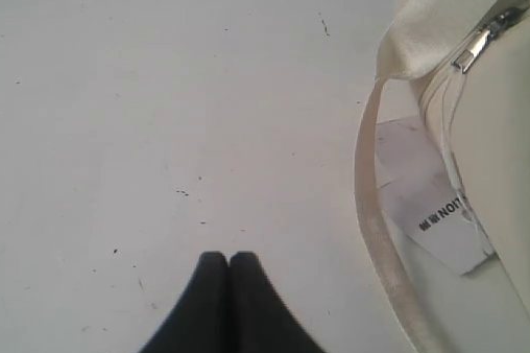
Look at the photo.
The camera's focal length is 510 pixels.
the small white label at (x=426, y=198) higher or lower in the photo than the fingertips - higher
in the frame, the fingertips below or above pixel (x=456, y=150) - below
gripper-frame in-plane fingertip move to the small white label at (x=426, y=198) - 0.111 m right, 0.051 m down
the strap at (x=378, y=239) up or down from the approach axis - down
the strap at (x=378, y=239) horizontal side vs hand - right
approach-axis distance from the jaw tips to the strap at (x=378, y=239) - 0.133 m
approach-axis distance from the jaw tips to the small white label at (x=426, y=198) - 0.155 m
